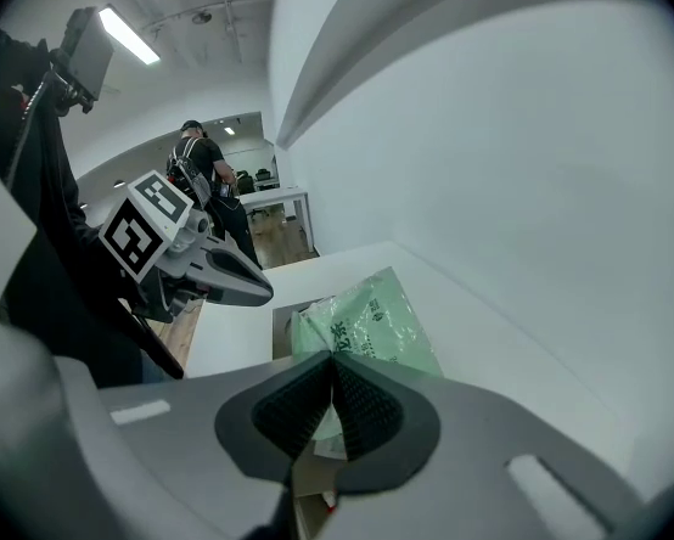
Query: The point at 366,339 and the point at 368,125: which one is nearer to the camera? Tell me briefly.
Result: Pretty sure it's the point at 366,339.
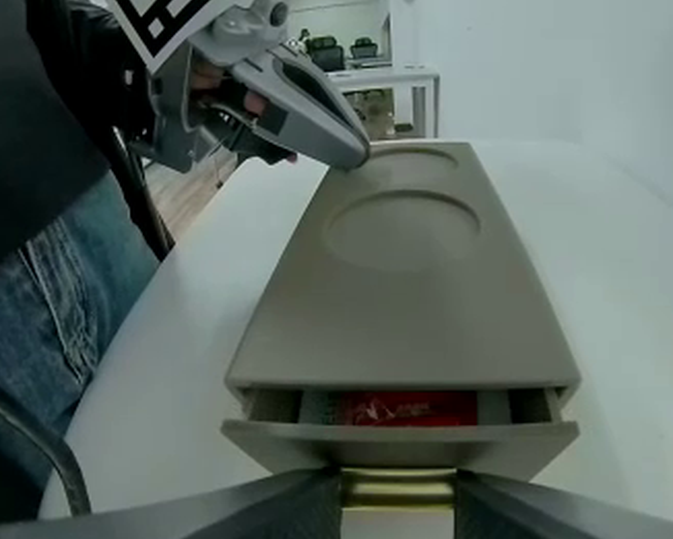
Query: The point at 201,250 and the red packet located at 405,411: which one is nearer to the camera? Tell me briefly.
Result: Pretty sure it's the red packet located at 405,411.
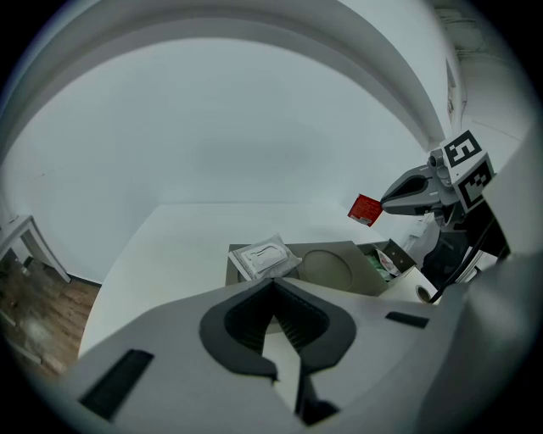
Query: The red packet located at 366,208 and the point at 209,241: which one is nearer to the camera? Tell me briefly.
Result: Pretty sure it's the red packet located at 366,208.
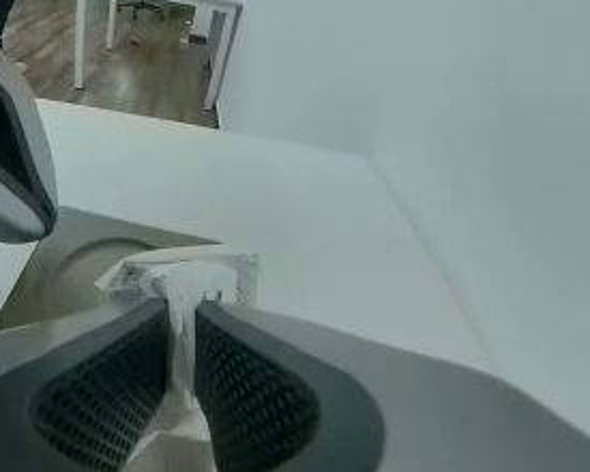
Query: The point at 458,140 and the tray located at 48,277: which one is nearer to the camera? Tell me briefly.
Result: Pretty sure it's the tray located at 48,277.
